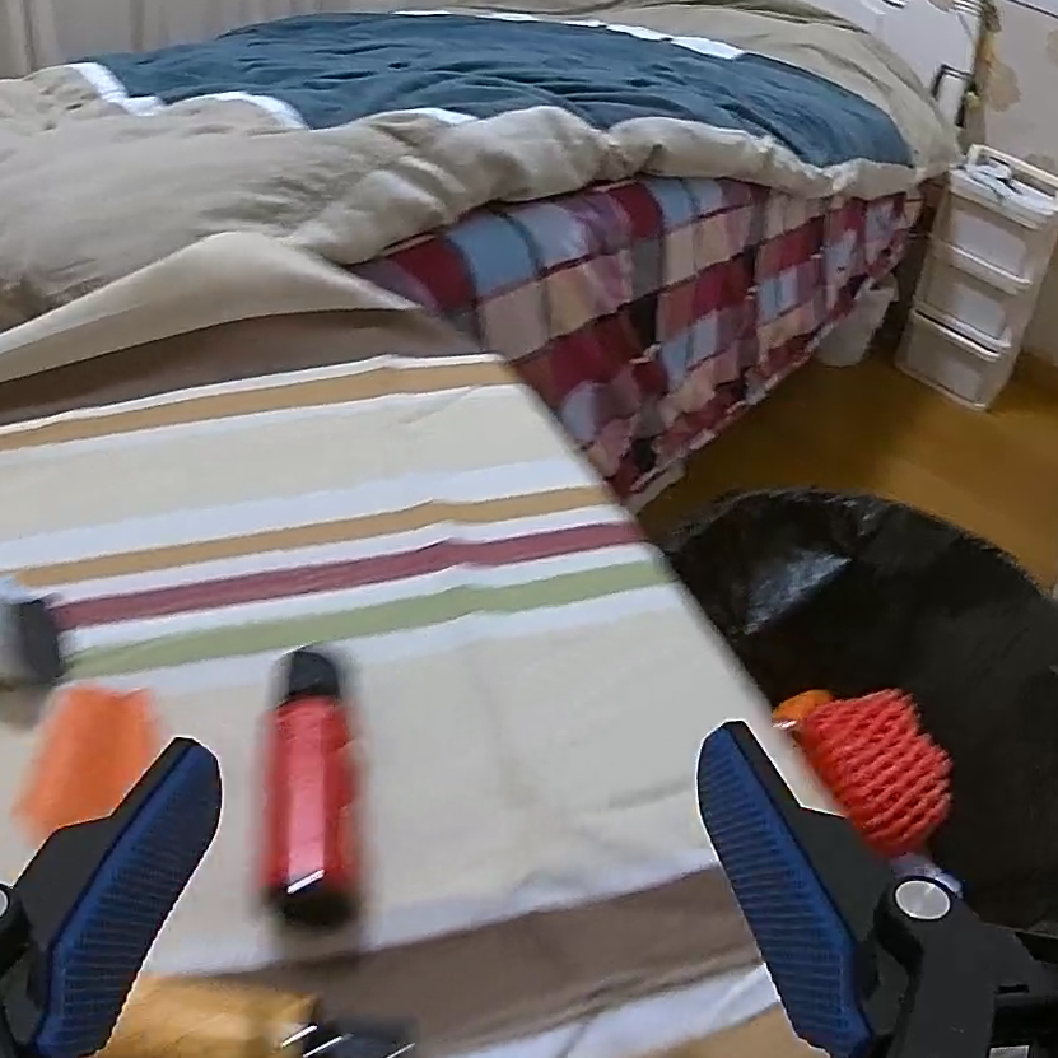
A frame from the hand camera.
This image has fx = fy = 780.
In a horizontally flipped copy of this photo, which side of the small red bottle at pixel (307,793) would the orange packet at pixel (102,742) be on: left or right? right
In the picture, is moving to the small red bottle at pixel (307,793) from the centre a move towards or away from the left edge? towards
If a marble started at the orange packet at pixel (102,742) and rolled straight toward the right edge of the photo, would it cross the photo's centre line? yes
